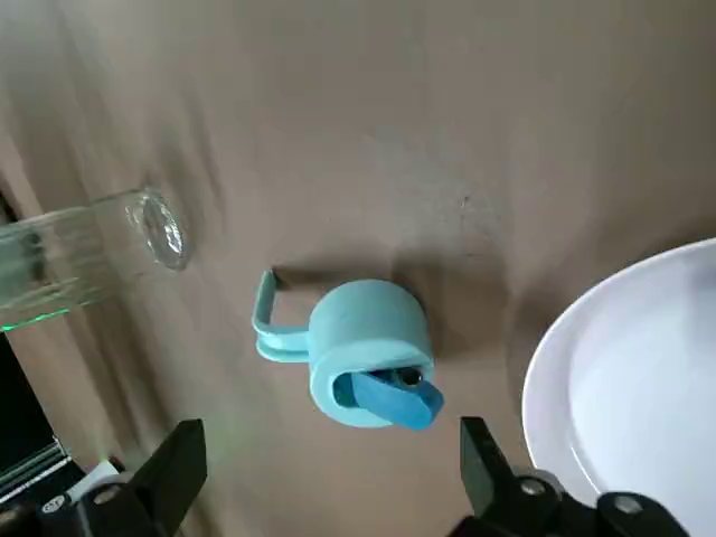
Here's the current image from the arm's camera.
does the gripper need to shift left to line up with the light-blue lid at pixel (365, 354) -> No
